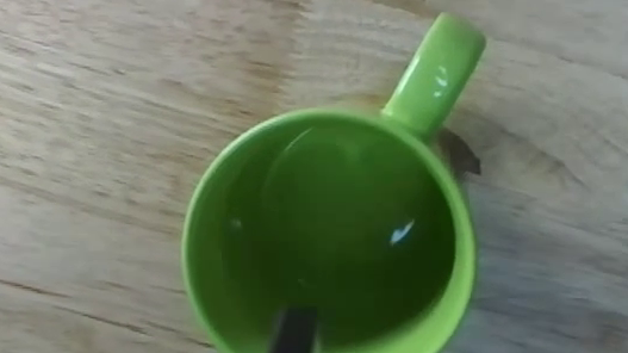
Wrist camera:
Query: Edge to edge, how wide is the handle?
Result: roughly 0.7 inches
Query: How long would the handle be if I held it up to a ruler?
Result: roughly 1.5 inches
